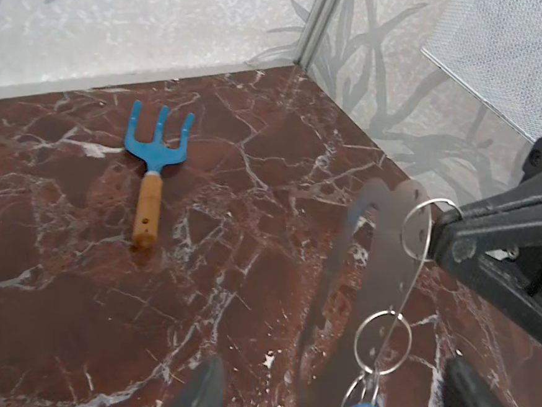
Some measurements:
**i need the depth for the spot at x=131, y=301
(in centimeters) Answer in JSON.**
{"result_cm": 42}

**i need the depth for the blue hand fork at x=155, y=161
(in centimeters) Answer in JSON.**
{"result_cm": 52}

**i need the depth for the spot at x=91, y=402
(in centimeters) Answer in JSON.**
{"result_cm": 36}

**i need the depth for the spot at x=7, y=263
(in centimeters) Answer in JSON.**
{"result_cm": 41}

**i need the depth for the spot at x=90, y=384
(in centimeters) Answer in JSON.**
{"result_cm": 37}

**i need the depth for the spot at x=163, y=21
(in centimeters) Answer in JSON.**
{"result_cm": 62}

